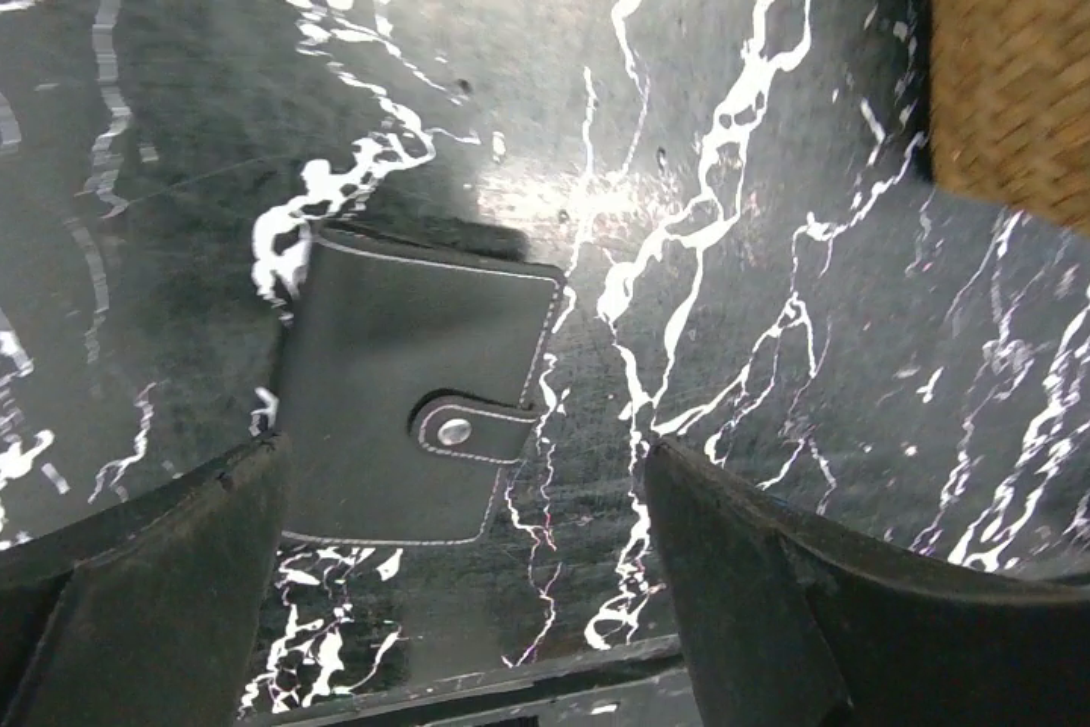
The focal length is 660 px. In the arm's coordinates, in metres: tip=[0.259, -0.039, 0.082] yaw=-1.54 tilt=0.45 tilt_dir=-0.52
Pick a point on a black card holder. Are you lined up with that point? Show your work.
Black card holder: pixel (409, 362)
Where the gripper would land: (428, 359)
Offset right in the image: about -0.005 m
Offset up in the image: about -0.001 m
Image right, in the arm's axes = (cos(yaw), sin(yaw)) = (cos(-1.54), sin(-1.54)) = (0.031, -1.000)
Image up, in the arm's axes = (-sin(yaw), cos(yaw)) = (1.000, 0.031)
Move = offset right * image right + offset up * image up = -0.005 * (0.031, -1.000) + (-0.001) * (1.000, 0.031) = (-0.001, 0.005) m
Goal = tip + move = (0.259, -0.039) + (-0.001, 0.005) = (0.258, -0.034) m
Length of the move = sqrt((-0.001)^2 + 0.005^2) = 0.005 m
Lined up (within 0.02 m)? 0.005 < 0.02, so yes
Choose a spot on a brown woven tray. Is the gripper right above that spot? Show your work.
Brown woven tray: pixel (1028, 140)
Where the gripper would land: (428, 359)
Offset right in the image: about 0.161 m
Offset up in the image: about 0.059 m
Image right, in the arm's axes = (cos(yaw), sin(yaw)) = (cos(-1.54), sin(-1.54)) = (0.031, -1.000)
Image up, in the arm's axes = (-sin(yaw), cos(yaw)) = (1.000, 0.031)
Move = offset right * image right + offset up * image up = 0.161 * (0.031, -1.000) + 0.059 * (1.000, 0.031) = (0.064, -0.159) m
Goal = tip + move = (0.259, -0.039) + (0.064, -0.159) = (0.323, -0.198) m
Length of the move = sqrt(0.064^2 + (-0.159)^2) = 0.171 m
Lined up (within 0.02 m)? 0.171 >= 0.02, so no
